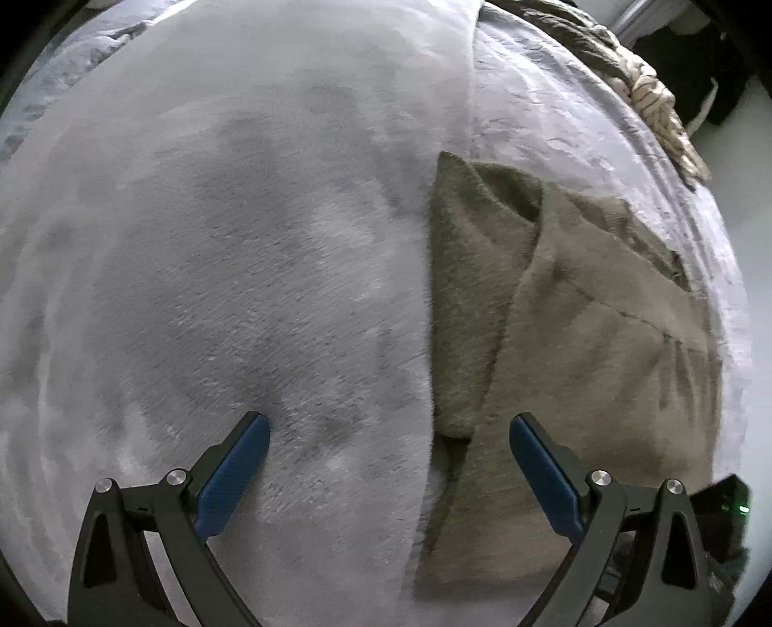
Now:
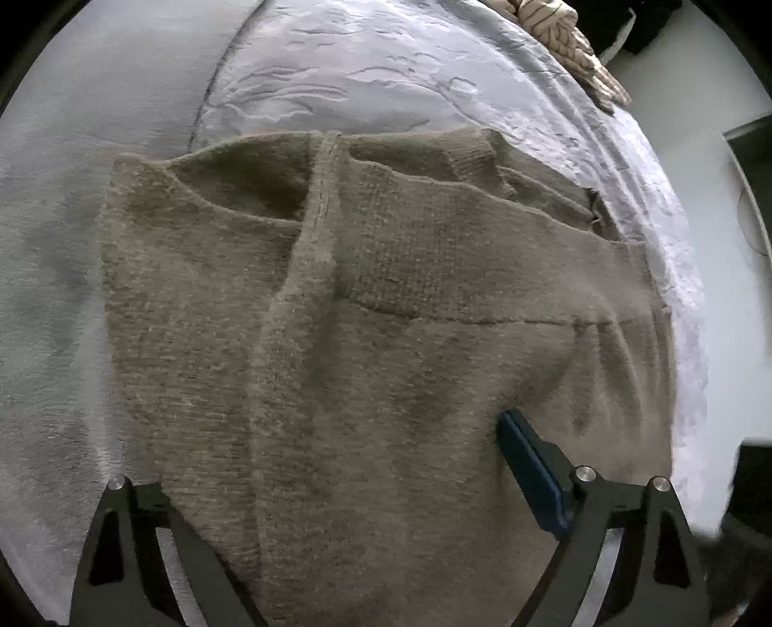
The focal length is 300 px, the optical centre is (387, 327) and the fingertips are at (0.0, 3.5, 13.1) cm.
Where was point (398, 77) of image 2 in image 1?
[572, 150]
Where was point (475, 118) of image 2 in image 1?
[613, 189]
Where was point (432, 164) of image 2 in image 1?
[597, 215]
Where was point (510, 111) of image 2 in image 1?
[631, 187]
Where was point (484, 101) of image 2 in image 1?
[617, 177]
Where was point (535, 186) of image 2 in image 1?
[645, 244]
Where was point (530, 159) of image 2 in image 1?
[642, 225]
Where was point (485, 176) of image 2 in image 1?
[621, 230]
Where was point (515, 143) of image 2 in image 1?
[634, 212]
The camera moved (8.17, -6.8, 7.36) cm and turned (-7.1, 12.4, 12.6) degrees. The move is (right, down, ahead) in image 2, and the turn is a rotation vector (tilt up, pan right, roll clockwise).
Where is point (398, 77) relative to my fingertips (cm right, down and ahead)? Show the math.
Same point in image 1: (572, 150)
Lens distortion: too large to triangulate
Estimated depth ≈ 14.1 cm
Right of the camera ≈ 0.7 cm
Down from the camera ≈ -15.9 cm
From the fingertips = (right, down, depth) - fingertips = (0.7, -15.9, 14.1) - (0.0, 3.5, 13.1) = (0.7, -19.4, 1.0) cm
Is that point where the fingertips would close? no
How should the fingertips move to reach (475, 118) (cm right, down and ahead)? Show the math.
Same point in image 1: (613, 189)
Lens distortion: too large to triangulate
Estimated depth ≈ 15.5 cm
Right of the camera ≈ 5.8 cm
Down from the camera ≈ -13.7 cm
From the fingertips = (right, down, depth) - fingertips = (5.8, -13.7, 15.5) - (0.0, 3.5, 13.1) = (5.8, -17.2, 2.4) cm
Is that point where the fingertips would close? no
